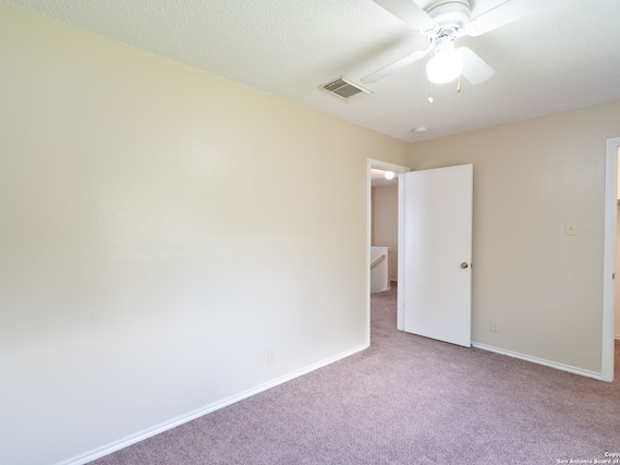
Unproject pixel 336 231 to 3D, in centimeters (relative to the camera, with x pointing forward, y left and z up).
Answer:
(308, -26, 1)

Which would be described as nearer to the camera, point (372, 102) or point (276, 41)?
point (276, 41)

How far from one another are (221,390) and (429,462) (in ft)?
4.74

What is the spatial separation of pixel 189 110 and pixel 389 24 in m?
1.38

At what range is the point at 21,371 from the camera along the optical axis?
154cm

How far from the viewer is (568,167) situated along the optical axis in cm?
289

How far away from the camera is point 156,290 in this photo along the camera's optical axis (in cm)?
196

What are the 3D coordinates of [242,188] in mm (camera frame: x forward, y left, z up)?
(2372, 534, 342)

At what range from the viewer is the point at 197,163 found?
214 centimetres

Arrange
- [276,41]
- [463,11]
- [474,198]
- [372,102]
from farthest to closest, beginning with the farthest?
[474,198] → [372,102] → [276,41] → [463,11]

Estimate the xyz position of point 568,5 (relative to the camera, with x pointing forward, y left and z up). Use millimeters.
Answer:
(1550, -1282, 1128)

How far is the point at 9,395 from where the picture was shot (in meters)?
1.51

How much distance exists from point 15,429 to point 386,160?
12.2 ft

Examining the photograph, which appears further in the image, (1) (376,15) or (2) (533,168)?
(2) (533,168)

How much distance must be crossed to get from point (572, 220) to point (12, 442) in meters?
4.33

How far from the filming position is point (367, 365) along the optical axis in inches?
117

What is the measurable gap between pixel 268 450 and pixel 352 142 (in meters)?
2.77

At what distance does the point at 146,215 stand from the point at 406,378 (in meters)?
2.50

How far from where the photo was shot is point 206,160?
7.16ft

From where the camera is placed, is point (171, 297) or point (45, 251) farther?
point (171, 297)

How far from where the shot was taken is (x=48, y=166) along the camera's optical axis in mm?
1602

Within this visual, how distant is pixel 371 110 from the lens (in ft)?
9.43

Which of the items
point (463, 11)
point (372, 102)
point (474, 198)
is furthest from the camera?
point (474, 198)
